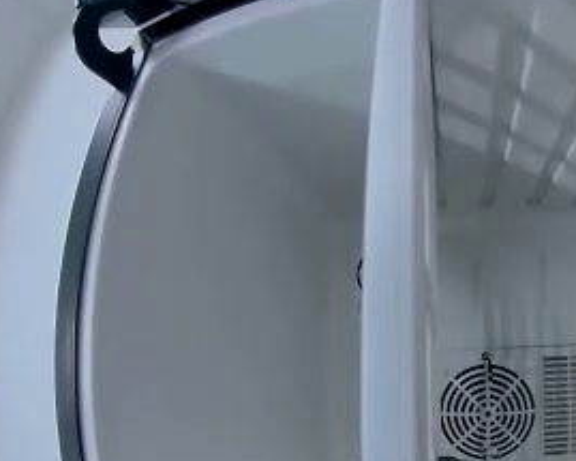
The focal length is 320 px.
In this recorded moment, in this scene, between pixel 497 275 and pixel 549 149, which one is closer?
pixel 549 149

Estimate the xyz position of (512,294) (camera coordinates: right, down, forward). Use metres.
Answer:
(0.178, 0.047, 0.215)

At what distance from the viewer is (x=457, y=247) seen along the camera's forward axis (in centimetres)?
24.9

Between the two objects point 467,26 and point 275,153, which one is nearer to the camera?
point 467,26

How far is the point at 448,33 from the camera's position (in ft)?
0.390

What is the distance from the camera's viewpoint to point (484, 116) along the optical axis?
144 mm

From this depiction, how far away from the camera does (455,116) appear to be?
151 mm

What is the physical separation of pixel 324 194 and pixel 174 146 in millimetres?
112

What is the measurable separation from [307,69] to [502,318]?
0.224 meters

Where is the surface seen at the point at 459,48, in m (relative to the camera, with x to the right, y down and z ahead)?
(0.064, -0.081, 0.122)

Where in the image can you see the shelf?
[395,196]

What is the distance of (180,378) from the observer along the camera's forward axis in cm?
15.1

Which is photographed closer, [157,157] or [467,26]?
[467,26]

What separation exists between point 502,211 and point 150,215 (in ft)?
0.804

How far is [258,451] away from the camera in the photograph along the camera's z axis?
0.550 feet

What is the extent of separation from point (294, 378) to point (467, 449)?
0.155m

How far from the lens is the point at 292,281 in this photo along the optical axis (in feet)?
0.743

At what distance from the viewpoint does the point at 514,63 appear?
11.6 centimetres
